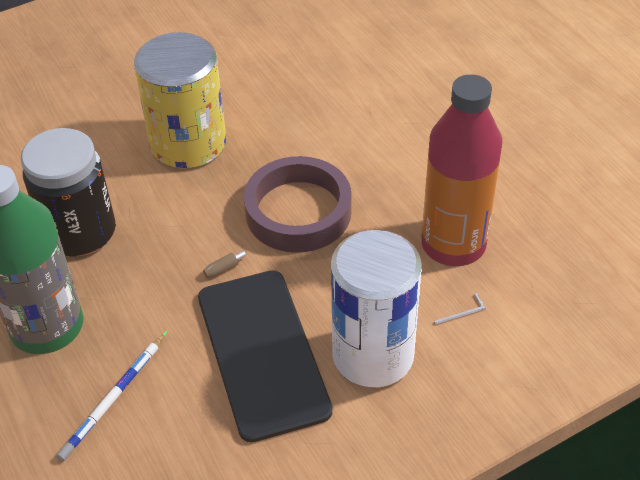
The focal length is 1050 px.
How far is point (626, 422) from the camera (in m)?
1.739
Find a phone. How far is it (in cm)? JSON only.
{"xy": [264, 356], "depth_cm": 85.0}
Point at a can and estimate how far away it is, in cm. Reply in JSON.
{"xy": [374, 307], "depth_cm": 75.4}
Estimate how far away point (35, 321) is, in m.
0.832
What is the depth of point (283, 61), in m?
1.103
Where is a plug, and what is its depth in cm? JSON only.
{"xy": [223, 264], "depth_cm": 91.0}
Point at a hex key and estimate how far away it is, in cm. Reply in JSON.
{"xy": [463, 313], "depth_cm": 88.1}
